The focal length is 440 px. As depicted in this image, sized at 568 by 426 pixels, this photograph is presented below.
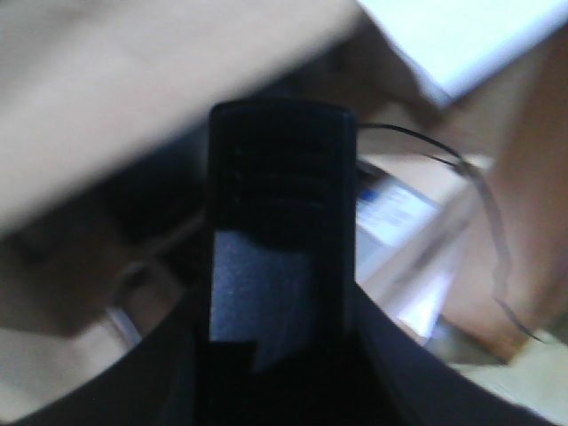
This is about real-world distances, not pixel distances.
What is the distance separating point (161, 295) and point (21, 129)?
327 millimetres

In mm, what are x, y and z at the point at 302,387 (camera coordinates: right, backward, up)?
(6, -89, -40)

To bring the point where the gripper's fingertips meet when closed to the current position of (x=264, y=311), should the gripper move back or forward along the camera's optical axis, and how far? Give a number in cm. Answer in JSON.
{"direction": "back", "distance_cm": 3.0}

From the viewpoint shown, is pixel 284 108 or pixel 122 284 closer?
pixel 284 108

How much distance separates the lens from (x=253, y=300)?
9.1cm

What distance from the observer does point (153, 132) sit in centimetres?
21.4

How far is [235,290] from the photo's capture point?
9.1 cm

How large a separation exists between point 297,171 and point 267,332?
0.113 ft

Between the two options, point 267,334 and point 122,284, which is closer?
point 267,334

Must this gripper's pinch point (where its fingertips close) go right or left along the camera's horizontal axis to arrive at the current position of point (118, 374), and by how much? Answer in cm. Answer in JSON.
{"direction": "left", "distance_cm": 2.7}

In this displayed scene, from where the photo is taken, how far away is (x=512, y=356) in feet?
3.69

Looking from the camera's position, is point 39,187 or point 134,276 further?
point 134,276

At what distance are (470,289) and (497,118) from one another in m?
0.57

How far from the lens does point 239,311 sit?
9.0 centimetres

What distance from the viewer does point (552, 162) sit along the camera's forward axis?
61.9 centimetres

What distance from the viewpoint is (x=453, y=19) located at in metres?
0.24

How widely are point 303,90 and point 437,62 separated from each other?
0.51 m

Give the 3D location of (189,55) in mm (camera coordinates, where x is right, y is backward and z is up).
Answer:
(-44, -232, 72)

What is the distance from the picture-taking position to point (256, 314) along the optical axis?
0.09m

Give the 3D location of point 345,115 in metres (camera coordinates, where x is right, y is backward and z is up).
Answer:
(0.016, -0.097, 0.017)

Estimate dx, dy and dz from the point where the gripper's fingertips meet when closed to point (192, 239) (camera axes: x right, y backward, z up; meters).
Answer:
(-0.100, -0.419, -0.028)

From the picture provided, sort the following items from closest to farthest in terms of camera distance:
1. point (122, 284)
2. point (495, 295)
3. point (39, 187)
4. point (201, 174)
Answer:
point (39, 187), point (122, 284), point (201, 174), point (495, 295)

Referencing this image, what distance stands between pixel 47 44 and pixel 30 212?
10.9 cm

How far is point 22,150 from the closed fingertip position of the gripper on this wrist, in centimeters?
14.3

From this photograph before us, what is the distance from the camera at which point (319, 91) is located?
0.72m

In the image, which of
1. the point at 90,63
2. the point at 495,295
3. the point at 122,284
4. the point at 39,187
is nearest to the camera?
the point at 39,187

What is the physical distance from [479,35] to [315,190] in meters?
0.19
